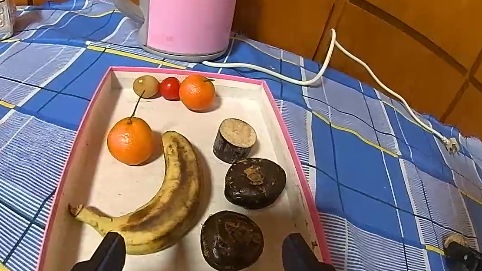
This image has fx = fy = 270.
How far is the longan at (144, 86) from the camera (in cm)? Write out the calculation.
Physical span ≈ 3.0 cm
Opposite edges: (132, 86), (159, 88)
Span in pixels = √((159 − 132)² + (88 − 86)²) = 27 px
Depth = focal length × physical span ÷ span in pixels = 270 × 3.0 ÷ 27 = 30.0 cm
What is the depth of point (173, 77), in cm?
29.0
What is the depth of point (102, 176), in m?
0.213
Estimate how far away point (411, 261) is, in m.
0.206
